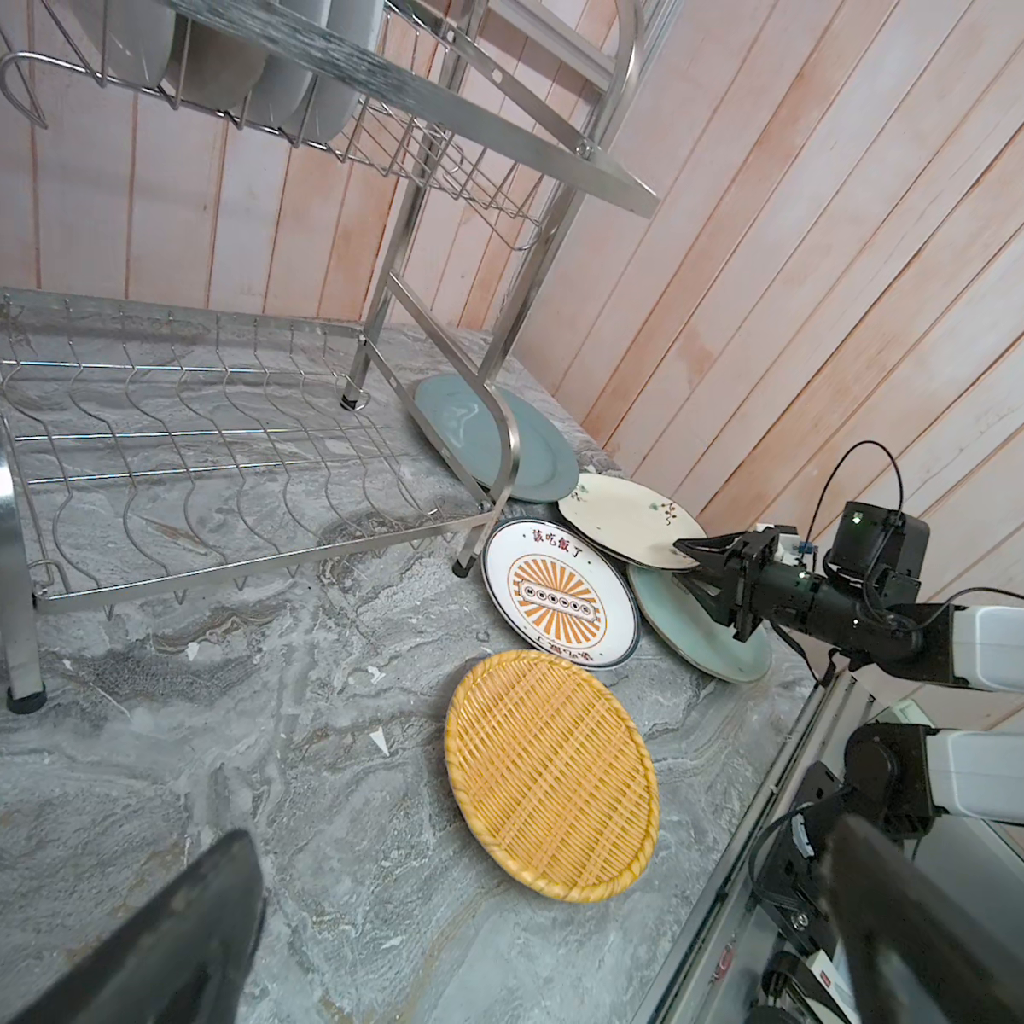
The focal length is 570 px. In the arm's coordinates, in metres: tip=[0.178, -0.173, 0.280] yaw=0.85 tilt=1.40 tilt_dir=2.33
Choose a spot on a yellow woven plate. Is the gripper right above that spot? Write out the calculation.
Yellow woven plate: pixel (552, 775)
Going straight down, the gripper lands: below the picture
Offset right in the picture ≈ 0.144 m
Offset up in the picture ≈ 0.190 m
Picture right, in the arm's axes = (cos(yaw), sin(yaw)) = (cos(0.85), sin(0.85)) = (0.660, 0.751)
Picture up, in the arm's axes = (-sin(yaw), cos(yaw)) = (-0.751, 0.660)
Move = offset right × picture right + offset up × picture up = 0.144 × (0.660, 0.751) + 0.190 × (-0.751, 0.660) = (-0.048, 0.234) m
New position = tip + move = (0.178, -0.173) + (-0.048, 0.234) = (0.130, 0.061) m
Length of the move = √((-0.048)² + 0.234²) = 0.239 m
Lined up (within 0.02 m)? 0.239 ≥ 0.02, so no
